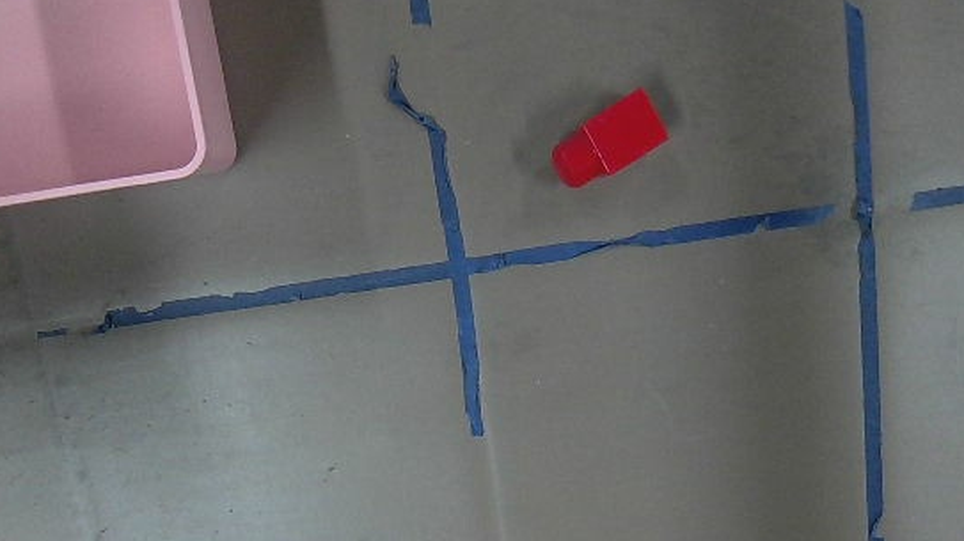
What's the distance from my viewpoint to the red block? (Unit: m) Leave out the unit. 0.436
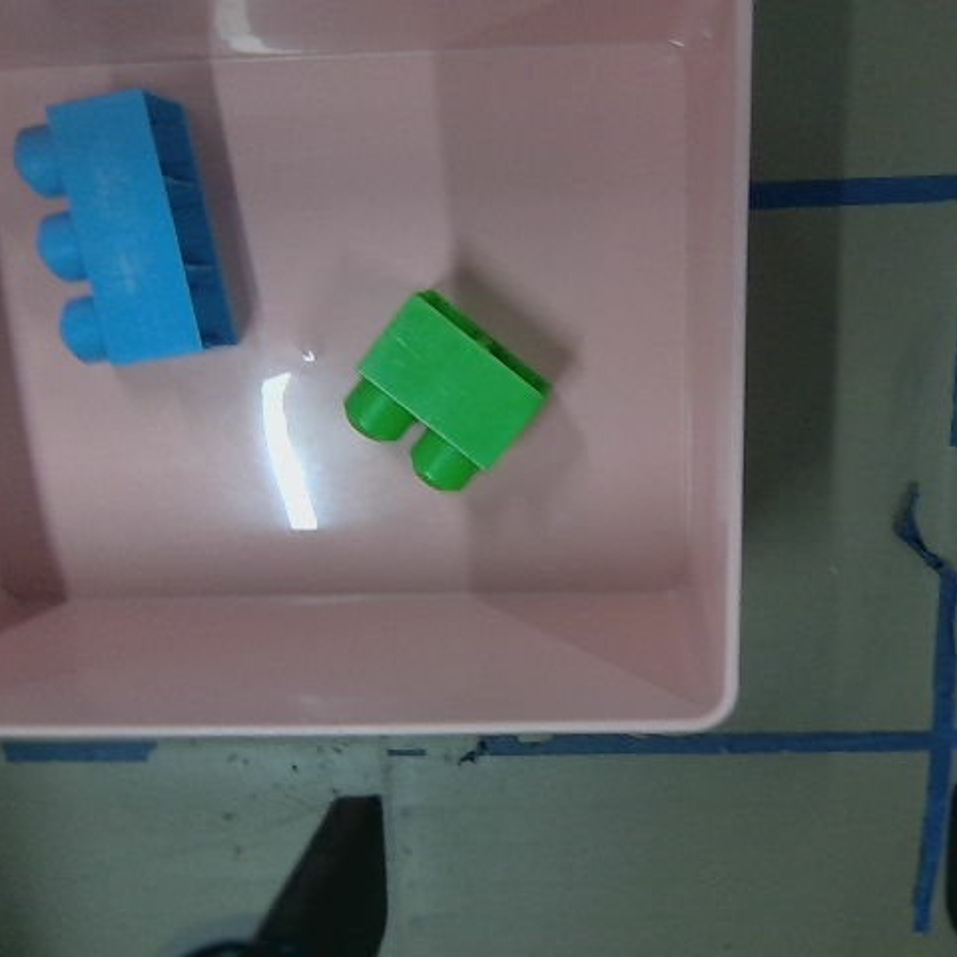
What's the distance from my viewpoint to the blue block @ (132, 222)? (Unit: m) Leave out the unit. 0.337
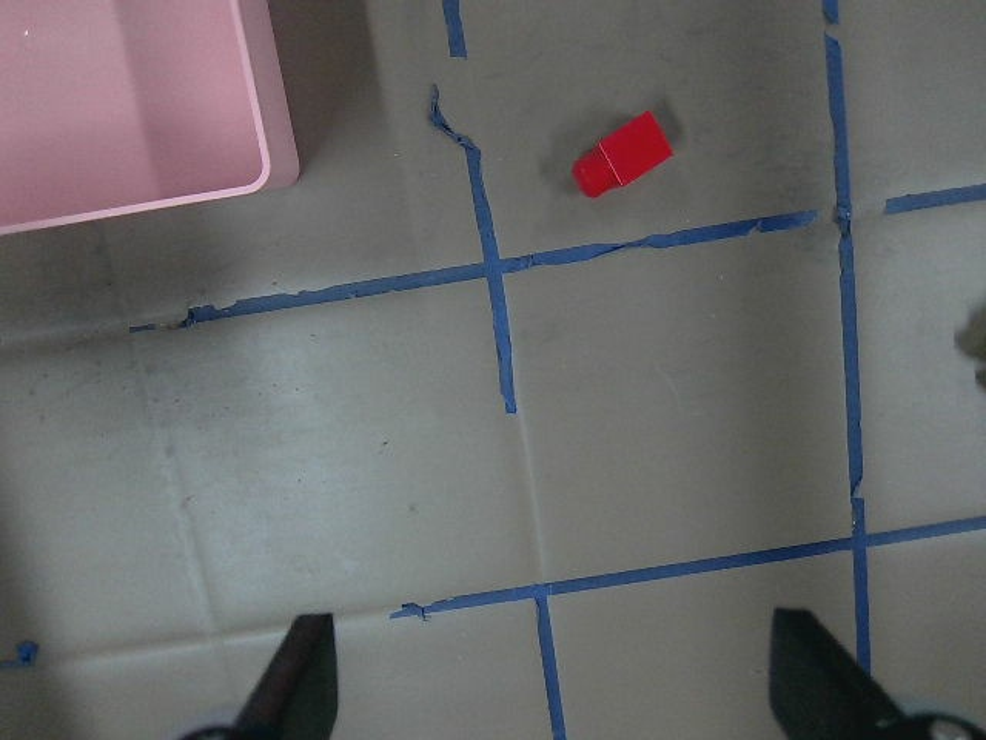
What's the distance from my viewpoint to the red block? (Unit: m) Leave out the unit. 0.437
